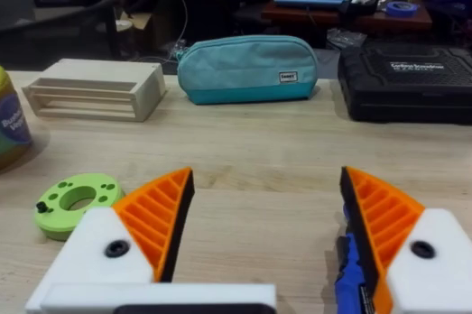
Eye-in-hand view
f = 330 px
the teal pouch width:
10.8 centimeters
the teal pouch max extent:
23.6 centimeters
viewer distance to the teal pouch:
54.5 centimeters
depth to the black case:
49.3 centimeters
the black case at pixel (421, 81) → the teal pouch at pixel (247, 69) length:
27.0 centimeters
